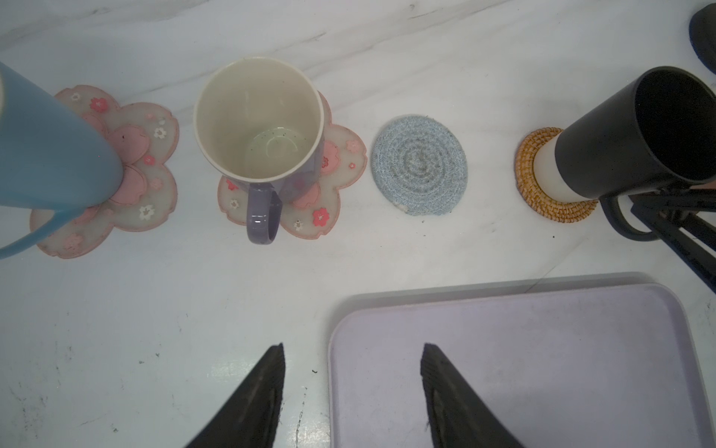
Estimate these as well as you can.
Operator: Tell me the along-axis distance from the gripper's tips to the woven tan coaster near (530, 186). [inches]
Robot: 8.1 inches forward.
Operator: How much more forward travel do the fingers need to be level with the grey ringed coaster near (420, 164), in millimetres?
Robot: 204 millimetres from the fingertips.
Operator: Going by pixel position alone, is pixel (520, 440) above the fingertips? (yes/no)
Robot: No.
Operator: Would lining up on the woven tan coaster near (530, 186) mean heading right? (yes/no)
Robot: yes
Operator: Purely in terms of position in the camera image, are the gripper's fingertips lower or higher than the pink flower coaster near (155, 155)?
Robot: In the camera image, the gripper's fingertips appear lower than the pink flower coaster near (155, 155).
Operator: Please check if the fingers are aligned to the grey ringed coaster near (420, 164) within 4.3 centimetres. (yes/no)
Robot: no
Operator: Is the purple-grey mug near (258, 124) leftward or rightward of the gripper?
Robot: left
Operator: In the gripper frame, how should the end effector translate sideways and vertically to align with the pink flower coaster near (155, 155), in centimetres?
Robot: The gripper should go 19.4 centimetres left and 2.8 centimetres up.
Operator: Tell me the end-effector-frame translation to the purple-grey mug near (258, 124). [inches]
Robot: In gripper coordinates, the offset from the fingertips to the purple-grey mug near (258, 124) is 3.6 inches left, 2.1 inches up and 7.6 inches forward.
